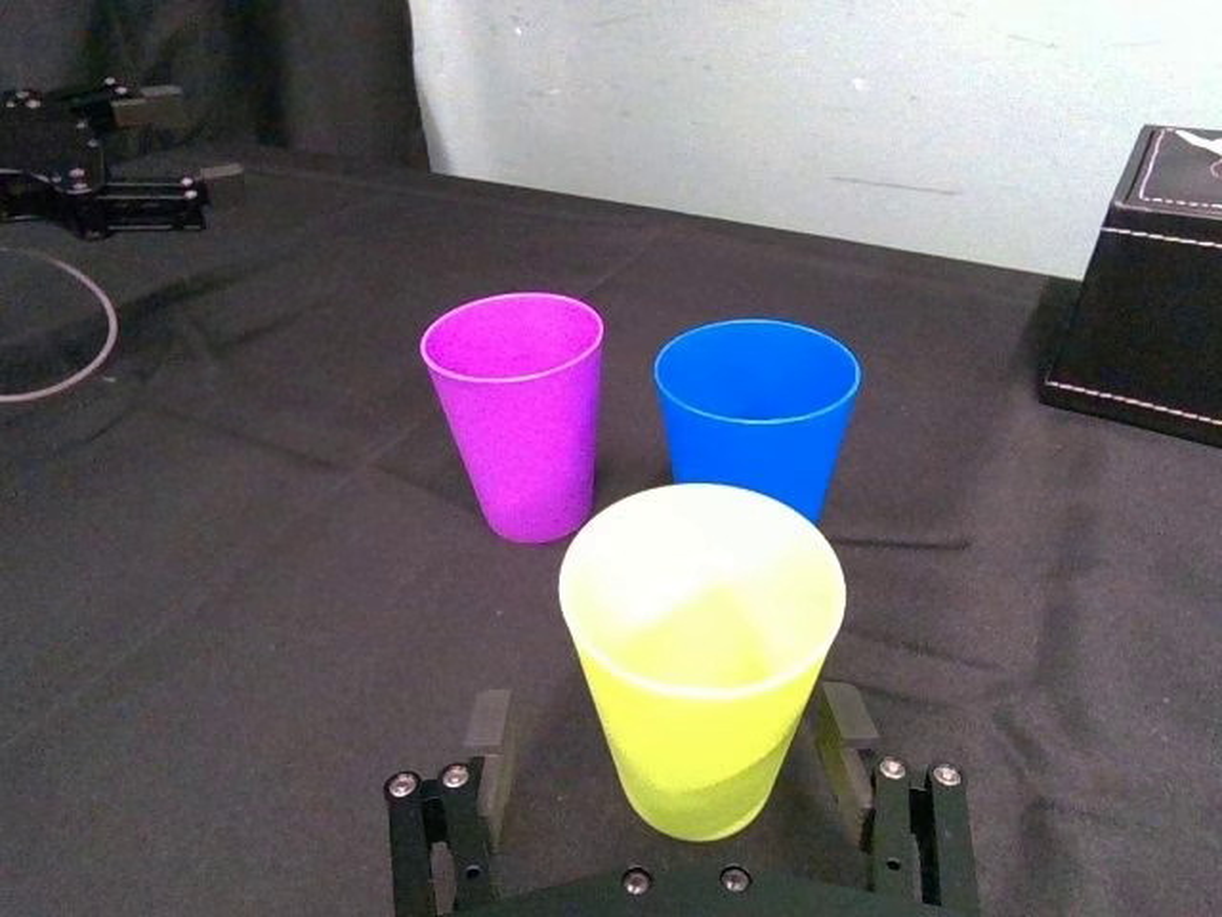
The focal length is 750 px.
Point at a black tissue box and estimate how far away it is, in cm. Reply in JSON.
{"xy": [1146, 287], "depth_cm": 30.4}
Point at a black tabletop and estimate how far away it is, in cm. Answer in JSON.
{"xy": [247, 535], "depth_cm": 31.0}
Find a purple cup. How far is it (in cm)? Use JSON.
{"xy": [516, 411], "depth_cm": 24.7}
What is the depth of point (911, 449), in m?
0.334
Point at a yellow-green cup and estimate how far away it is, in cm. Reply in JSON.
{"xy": [701, 650], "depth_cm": 20.9}
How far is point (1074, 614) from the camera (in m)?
0.257
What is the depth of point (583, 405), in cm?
26.3
